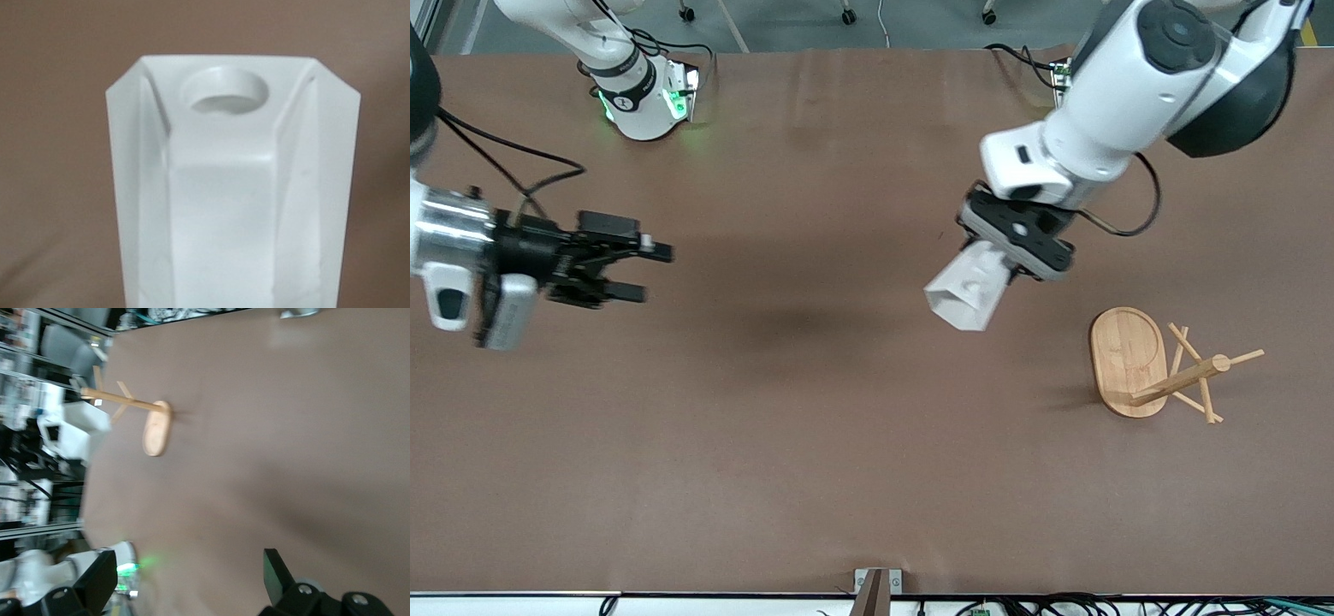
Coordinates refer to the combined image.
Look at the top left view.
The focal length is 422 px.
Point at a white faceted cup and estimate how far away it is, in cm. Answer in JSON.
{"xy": [236, 262], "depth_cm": 9.8}
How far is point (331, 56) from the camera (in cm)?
55.8
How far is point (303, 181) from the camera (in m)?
0.106
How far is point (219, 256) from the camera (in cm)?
9.7
